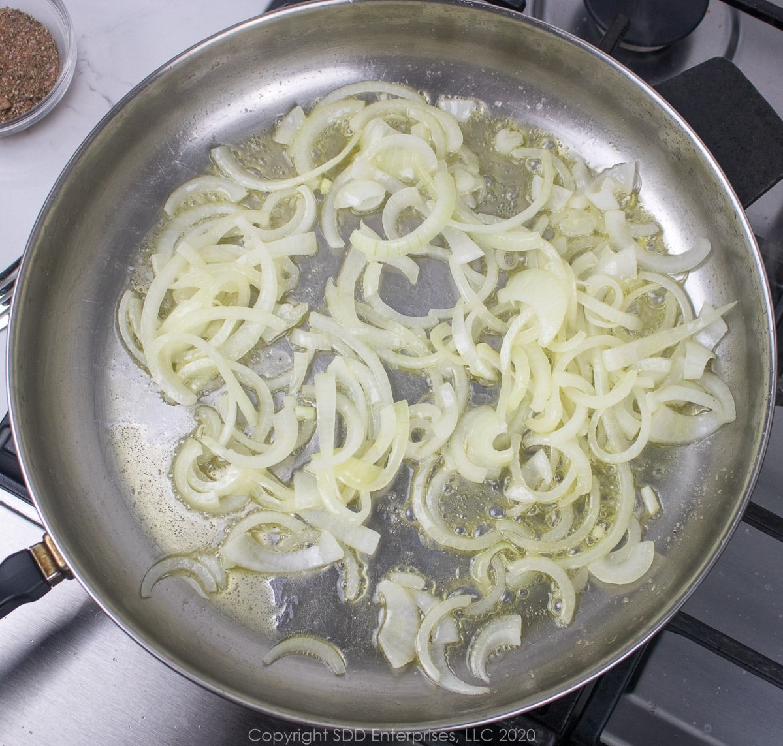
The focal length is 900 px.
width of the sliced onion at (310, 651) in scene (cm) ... 0.9
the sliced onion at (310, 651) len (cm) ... 3.4
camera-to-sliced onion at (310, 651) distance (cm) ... 41.4
